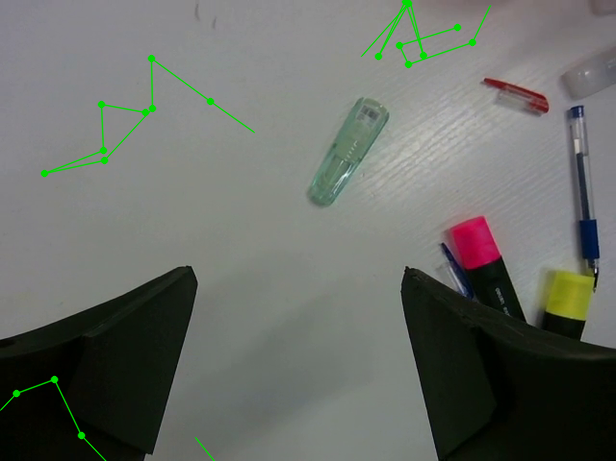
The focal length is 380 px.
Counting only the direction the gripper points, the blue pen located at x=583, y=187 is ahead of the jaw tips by 11.9 centimeters.
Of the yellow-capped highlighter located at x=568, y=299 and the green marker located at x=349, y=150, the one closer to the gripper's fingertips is the green marker.
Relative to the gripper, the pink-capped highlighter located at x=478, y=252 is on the right.
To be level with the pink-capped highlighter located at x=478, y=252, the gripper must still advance 8.0 centimeters.
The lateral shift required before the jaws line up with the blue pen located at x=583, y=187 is 20.9 centimeters right.
